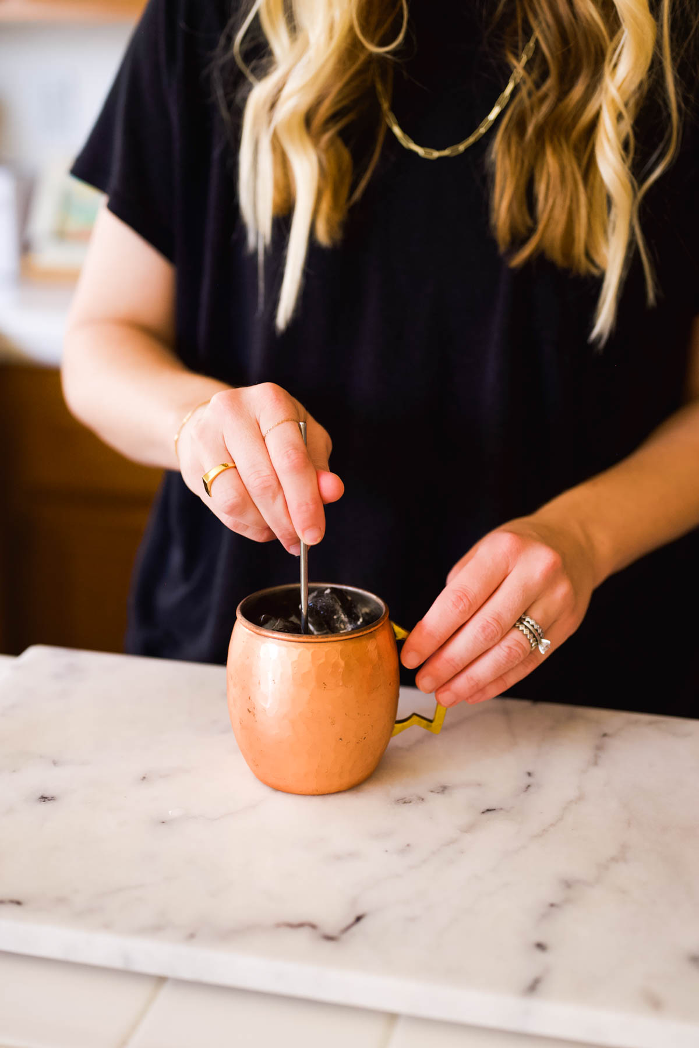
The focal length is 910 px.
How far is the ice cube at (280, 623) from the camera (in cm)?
63.1
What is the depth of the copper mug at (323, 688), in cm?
58.7
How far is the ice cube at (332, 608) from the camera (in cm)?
64.1
